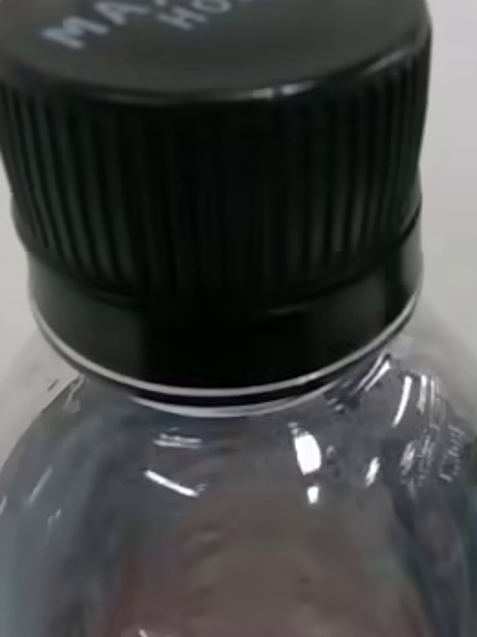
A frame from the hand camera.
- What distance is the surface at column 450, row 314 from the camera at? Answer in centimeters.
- 37.1 centimeters.
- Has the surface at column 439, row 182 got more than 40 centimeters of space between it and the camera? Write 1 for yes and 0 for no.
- 0
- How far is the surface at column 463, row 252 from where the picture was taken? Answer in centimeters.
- 36.2 centimeters.
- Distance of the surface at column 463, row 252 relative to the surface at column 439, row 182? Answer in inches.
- 1.7 inches.
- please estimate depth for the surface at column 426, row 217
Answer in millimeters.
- 341 millimeters.
